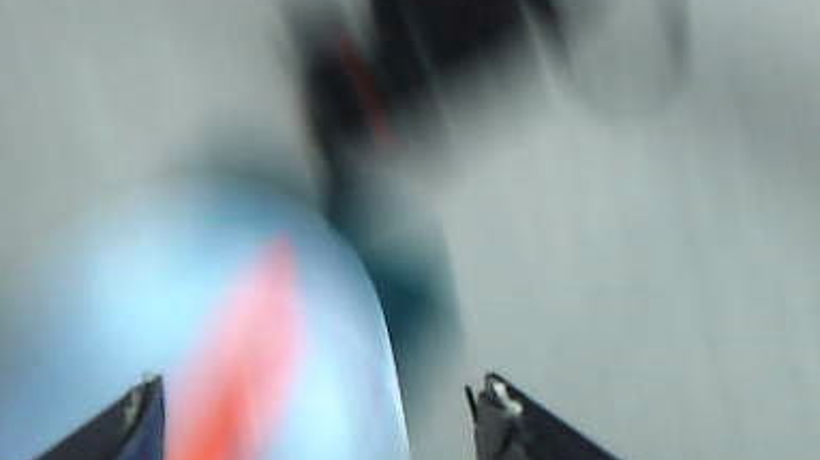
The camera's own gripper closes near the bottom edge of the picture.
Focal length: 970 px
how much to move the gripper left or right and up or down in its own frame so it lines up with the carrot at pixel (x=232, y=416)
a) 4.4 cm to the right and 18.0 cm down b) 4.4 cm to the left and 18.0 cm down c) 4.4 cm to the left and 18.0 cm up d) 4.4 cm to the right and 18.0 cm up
b)
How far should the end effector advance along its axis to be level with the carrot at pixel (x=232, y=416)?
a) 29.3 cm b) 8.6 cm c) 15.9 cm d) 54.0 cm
a)
